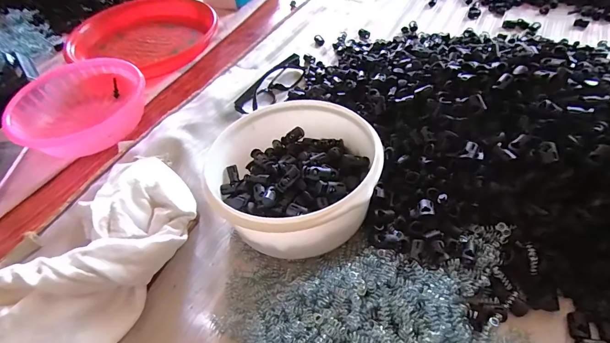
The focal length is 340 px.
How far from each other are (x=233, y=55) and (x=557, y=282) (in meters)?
0.543

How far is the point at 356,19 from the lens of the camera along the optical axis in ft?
2.043

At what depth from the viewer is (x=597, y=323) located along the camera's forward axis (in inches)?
10.83

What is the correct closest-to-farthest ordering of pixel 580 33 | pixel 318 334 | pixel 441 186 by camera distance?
pixel 318 334, pixel 441 186, pixel 580 33

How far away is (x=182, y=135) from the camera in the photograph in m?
0.443

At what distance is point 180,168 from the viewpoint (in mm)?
422

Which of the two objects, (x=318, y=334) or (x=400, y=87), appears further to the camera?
(x=400, y=87)

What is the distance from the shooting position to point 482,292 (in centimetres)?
29.6

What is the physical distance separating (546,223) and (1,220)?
1.931 feet

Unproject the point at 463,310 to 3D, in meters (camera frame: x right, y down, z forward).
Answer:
(0.124, 0.109, 0.268)

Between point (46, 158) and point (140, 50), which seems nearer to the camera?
point (46, 158)

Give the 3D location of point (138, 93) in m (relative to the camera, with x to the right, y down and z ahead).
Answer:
(-0.226, -0.106, 0.465)

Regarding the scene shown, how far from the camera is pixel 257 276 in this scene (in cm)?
31.8

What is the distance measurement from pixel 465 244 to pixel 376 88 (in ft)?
0.622

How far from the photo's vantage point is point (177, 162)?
1.383 ft

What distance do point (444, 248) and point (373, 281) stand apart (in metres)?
0.065

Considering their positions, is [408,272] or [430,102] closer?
[408,272]

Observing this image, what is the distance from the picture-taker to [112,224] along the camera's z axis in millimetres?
306

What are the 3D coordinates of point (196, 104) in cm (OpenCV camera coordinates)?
(-15.4, -9.6, 48.4)

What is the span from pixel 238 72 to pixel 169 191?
0.269 m

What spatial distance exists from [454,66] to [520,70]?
0.197 feet

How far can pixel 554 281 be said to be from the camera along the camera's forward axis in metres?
0.285

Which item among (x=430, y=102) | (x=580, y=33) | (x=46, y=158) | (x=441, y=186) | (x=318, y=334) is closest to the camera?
(x=318, y=334)
